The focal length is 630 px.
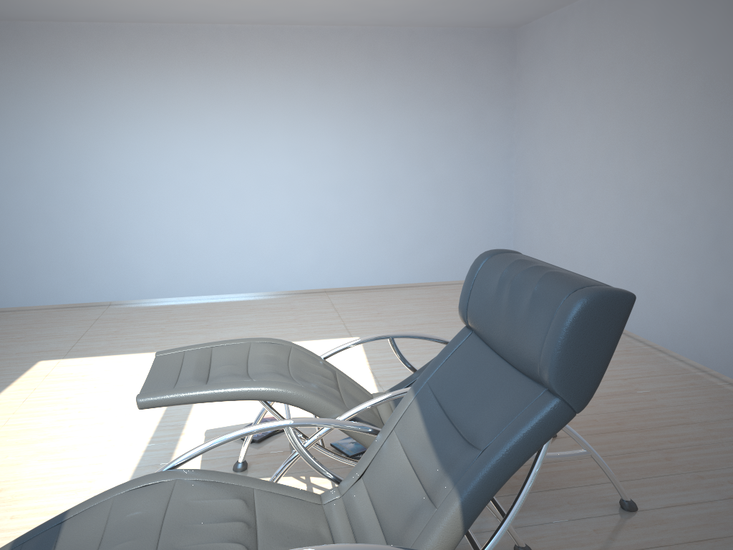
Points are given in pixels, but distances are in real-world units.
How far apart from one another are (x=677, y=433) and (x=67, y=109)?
6.23m

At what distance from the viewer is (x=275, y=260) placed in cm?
722

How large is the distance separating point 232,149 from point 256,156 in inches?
10.6

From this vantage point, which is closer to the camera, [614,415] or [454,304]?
[614,415]

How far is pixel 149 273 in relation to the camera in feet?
22.9

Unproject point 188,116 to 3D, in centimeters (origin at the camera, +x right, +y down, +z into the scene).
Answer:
(-189, -169, 676)

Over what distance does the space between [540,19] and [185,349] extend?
549 cm

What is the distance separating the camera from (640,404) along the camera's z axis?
398 centimetres

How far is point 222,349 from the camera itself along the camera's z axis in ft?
9.72

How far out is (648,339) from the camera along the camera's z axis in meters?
5.16

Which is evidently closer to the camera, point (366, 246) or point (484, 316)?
point (484, 316)

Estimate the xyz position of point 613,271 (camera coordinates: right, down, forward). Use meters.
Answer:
(2.18, -0.03, 5.61)

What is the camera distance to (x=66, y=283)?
6.85 meters

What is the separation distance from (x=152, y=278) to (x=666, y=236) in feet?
16.9

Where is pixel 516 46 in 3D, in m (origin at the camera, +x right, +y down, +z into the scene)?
(1.72, -2.62, 7.29)

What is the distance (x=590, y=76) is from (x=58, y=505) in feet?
17.5

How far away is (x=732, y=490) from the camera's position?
298cm

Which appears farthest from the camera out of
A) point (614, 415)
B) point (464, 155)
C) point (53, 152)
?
point (464, 155)

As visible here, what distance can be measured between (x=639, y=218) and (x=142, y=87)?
5.02m

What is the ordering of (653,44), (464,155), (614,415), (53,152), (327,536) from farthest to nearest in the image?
(464,155)
(53,152)
(653,44)
(614,415)
(327,536)

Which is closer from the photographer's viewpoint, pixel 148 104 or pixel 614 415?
pixel 614 415

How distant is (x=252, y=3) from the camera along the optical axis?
5754 mm

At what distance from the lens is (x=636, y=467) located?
10.5 feet
